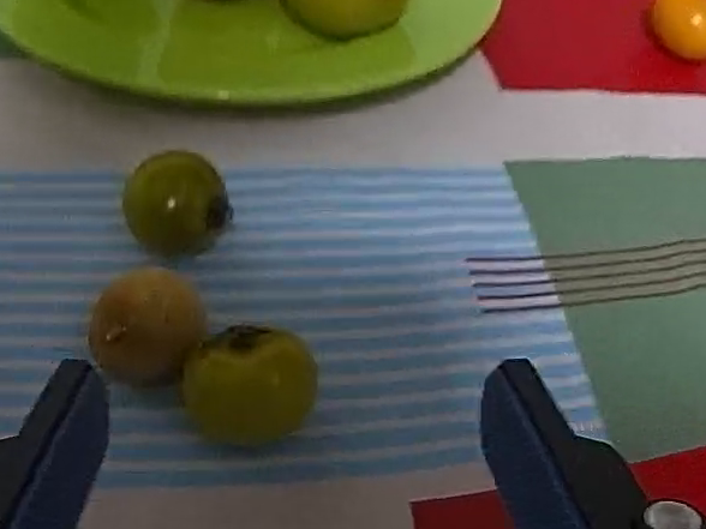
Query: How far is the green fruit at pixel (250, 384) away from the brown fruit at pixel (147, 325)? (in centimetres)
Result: about 2.7 cm
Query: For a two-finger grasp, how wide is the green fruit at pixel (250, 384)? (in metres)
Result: about 0.030 m
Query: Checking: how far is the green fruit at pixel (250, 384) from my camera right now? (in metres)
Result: about 0.148 m
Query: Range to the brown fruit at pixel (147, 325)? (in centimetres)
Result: about 15.8 cm
